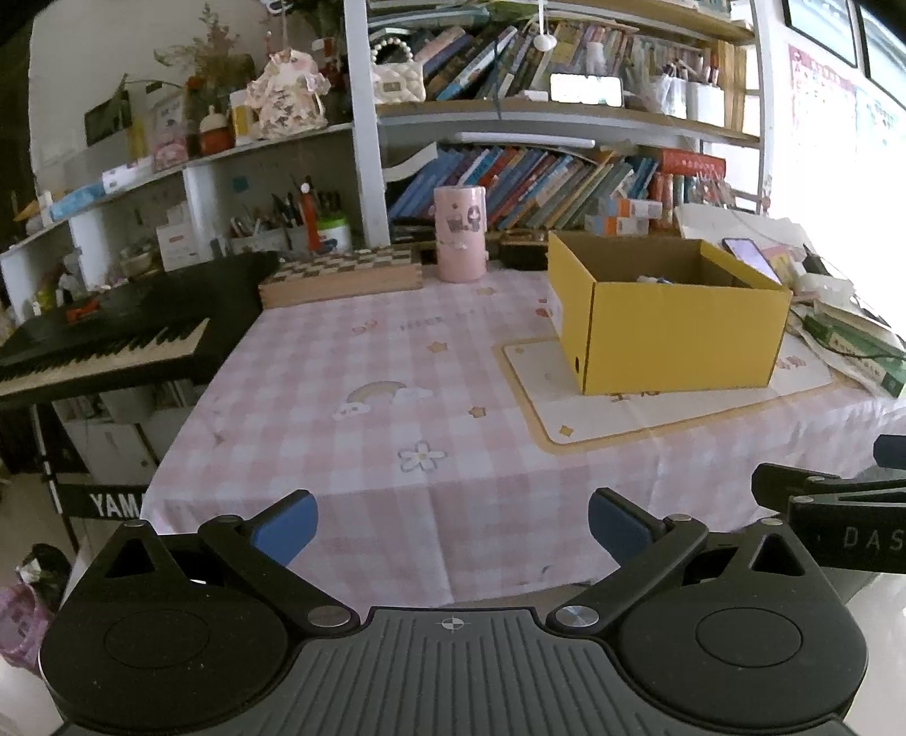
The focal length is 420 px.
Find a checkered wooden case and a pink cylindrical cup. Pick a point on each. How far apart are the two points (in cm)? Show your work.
Checkered wooden case: pixel (346, 275), depth ≈ 67.0 cm
Pink cylindrical cup: pixel (460, 234), depth ≈ 66.7 cm
Gap in the image plane ≈ 20.1 cm
Depth gap = 67.0 − 66.7 = 0.3 cm
Total distance = √(gap in the image plane² + depth gap²) = √(20.1² + 0.3²) = 20.1 cm
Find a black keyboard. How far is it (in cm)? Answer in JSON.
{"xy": [108, 346], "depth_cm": 59.8}
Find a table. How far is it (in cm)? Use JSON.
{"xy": [363, 453], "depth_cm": 35.6}
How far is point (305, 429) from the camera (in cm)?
39.0
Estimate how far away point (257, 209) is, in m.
0.912
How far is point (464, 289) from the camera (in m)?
0.679
